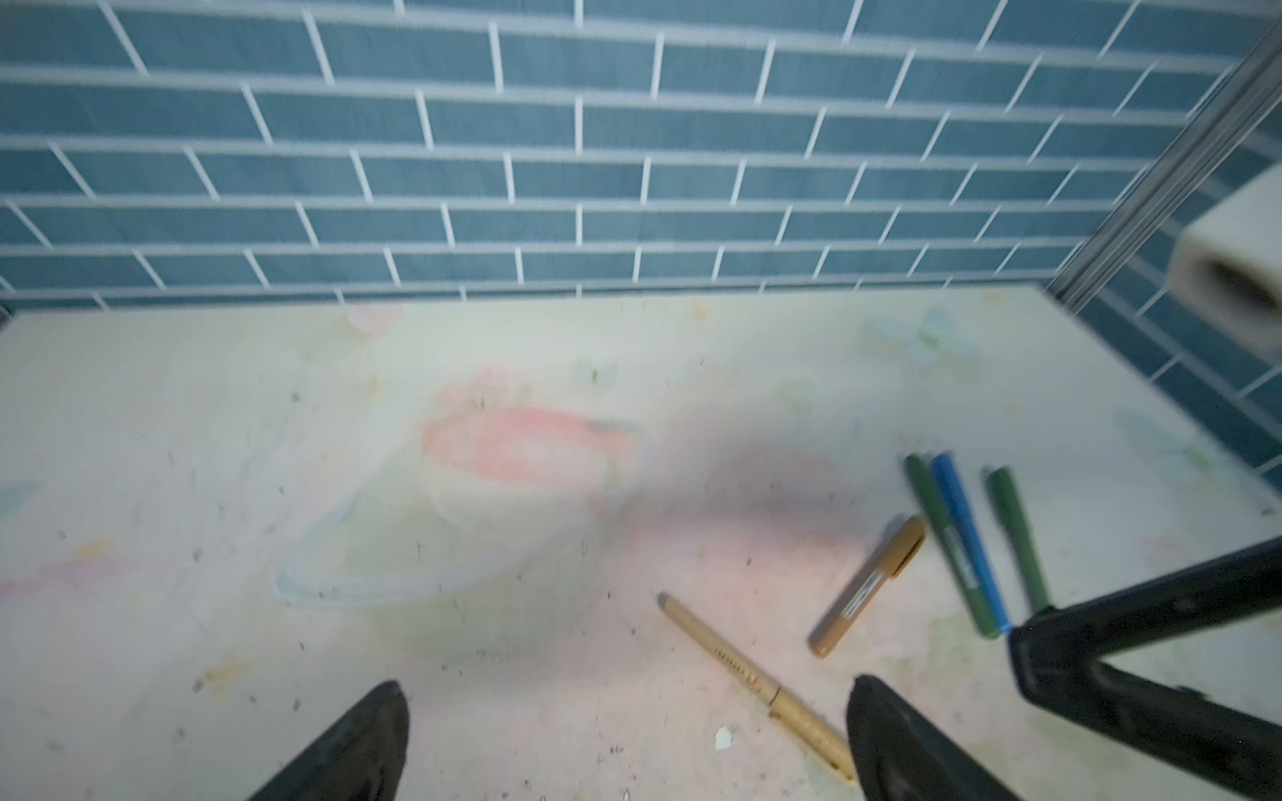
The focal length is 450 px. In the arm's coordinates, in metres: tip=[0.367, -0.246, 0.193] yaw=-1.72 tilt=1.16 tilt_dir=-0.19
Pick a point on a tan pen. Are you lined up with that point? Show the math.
Tan pen: at (752, 682)
Where the gripper would land if lowered straight down: (584, 784)
Gap right in the picture ≈ 0.097 m
Gap up in the picture ≈ 0.045 m
Picture right, in the arm's axes = (cos(yaw), sin(yaw)) = (cos(-1.72), sin(-1.72)) = (-0.149, -0.989)
Picture up, in the arm's axes = (-sin(yaw), cos(yaw)) = (0.989, -0.149)
Move = gap right × picture right + gap up × picture up = 0.097 × (-0.149, -0.989) + 0.045 × (0.989, -0.149) = (0.030, -0.103) m
Goal = tip + move = (0.367, -0.246) + (0.030, -0.103) = (0.397, -0.349) m
Distance to move = √(0.030² + (-0.103)²) = 0.107 m
Lined up (within 0.02 m)? 0.107 ≥ 0.02, so no
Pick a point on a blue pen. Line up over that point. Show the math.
Blue pen: at (961, 506)
Where the gripper would land if lowered straight down: (584, 784)
Gap right in the picture ≈ 0.284 m
Gap up in the picture ≈ 0.161 m
Picture right, in the arm's axes = (cos(yaw), sin(yaw)) = (cos(-1.72), sin(-1.72)) = (-0.149, -0.989)
Picture up, in the arm's axes = (-sin(yaw), cos(yaw)) = (0.989, -0.149)
Move = gap right × picture right + gap up × picture up = 0.284 × (-0.149, -0.989) + 0.161 × (0.989, -0.149) = (0.117, -0.305) m
Goal = tip + move = (0.367, -0.246) + (0.117, -0.305) = (0.484, -0.551) m
Distance to move = √(0.117² + (-0.305)²) = 0.327 m
Lined up to begin with (within 0.02 m)? 0.327 ≥ 0.02, so no
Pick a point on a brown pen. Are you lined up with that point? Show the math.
Brown pen: at (866, 585)
Where the gripper would land if lowered straight down: (584, 784)
Gap right in the picture ≈ 0.188 m
Gap up in the picture ≈ 0.102 m
Picture right, in the arm's axes = (cos(yaw), sin(yaw)) = (cos(-1.72), sin(-1.72)) = (-0.149, -0.989)
Picture up, in the arm's axes = (-sin(yaw), cos(yaw)) = (0.989, -0.149)
Move = gap right × picture right + gap up × picture up = 0.188 × (-0.149, -0.989) + 0.102 × (0.989, -0.149) = (0.073, -0.201) m
Goal = tip + move = (0.367, -0.246) + (0.073, -0.201) = (0.440, -0.447) m
Distance to move = √(0.073² + (-0.201)²) = 0.214 m
Lined up (within 0.02 m)? 0.214 ≥ 0.02, so no
